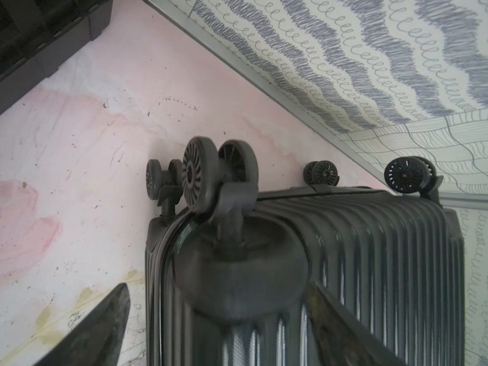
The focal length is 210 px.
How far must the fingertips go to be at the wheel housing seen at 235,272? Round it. Around 3 cm
